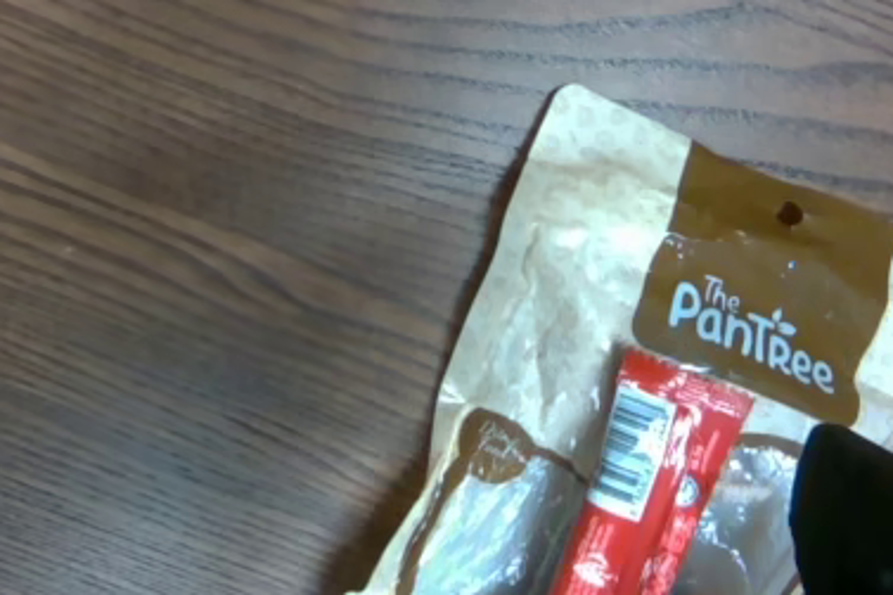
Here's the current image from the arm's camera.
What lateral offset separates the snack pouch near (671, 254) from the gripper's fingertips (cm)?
For the snack pouch near (671, 254): 8 centimeters right.
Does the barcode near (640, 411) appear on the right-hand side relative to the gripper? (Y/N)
Y.
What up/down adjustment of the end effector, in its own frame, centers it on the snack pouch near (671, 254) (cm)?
Shift 4 centimeters down.
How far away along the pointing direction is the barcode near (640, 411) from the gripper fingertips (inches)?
4 inches more.
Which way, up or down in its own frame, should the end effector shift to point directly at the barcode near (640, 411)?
It's down in the gripper's frame.
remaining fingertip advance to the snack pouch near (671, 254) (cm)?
About 12 centimeters.
